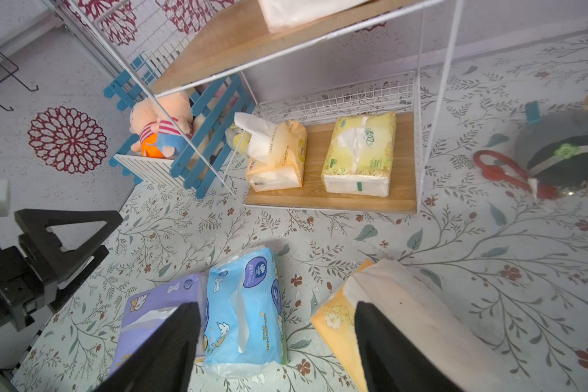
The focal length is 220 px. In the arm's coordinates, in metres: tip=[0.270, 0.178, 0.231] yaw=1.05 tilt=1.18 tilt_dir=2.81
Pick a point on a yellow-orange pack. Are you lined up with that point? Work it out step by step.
Yellow-orange pack: at (335, 325)
Where the gripper would land if lowered straight down: (344, 352)
Offset right in the picture ≈ -0.005 m
Offset up in the picture ≈ 0.021 m
Picture right, in the arm's axes = (cos(yaw), sin(yaw)) = (cos(1.05), sin(1.05)) = (0.498, 0.867)
Picture up, in the arm's axes = (-sin(yaw), cos(yaw)) = (-0.867, 0.498)
Move = offset right × picture right + offset up × picture up = -0.005 × (0.498, 0.867) + 0.021 × (-0.867, 0.498) = (-0.021, 0.006) m
Target = tip + move = (0.270, 0.178) + (-0.021, 0.006) = (0.249, 0.184) m
Distance to move = √((-0.021)² + 0.006²) = 0.022 m
Lined up (within 0.02 m)? 0.022 ≥ 0.02, so no
